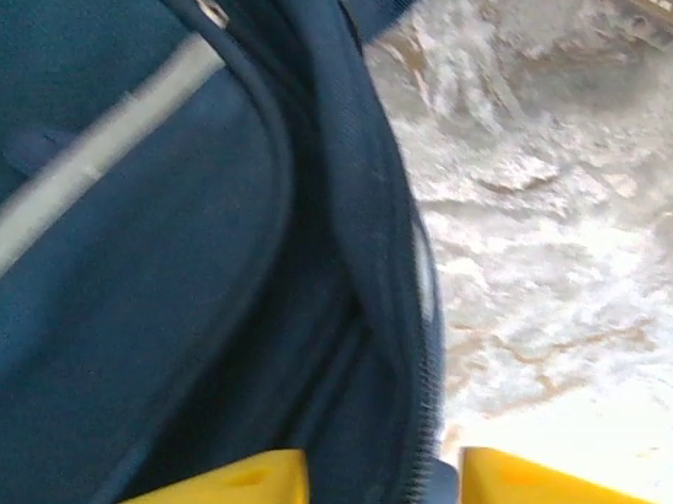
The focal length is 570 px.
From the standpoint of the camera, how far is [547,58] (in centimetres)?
26.9

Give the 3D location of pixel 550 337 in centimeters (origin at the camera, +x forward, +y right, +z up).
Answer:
(23.4, 9.0, -3.6)

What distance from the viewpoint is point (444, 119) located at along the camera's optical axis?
252 mm

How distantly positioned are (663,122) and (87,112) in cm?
25.6

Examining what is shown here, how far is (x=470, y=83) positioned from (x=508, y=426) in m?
0.151

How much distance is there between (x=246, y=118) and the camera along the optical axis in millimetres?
157

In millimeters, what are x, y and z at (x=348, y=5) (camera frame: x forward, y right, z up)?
(255, 5, 110)

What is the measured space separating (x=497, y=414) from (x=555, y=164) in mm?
115

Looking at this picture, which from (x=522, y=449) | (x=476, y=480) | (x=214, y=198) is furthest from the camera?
(x=522, y=449)

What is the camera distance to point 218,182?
153mm

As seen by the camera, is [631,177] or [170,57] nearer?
[170,57]

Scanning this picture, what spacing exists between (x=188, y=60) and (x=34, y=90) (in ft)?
0.137

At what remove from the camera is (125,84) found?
0.158 m

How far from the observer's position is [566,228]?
9.77 inches

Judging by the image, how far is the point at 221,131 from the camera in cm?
15.5

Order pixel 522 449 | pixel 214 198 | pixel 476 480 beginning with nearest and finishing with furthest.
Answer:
pixel 476 480
pixel 214 198
pixel 522 449

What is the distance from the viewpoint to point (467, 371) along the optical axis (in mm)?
225

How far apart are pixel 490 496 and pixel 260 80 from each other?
0.408ft

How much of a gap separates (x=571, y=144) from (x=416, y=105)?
0.076 m

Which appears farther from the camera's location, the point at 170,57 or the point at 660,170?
the point at 660,170

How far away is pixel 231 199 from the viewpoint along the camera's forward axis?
0.152 meters

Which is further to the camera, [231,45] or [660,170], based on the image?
[660,170]

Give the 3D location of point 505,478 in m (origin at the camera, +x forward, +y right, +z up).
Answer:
(0.077, 0.024, -0.032)
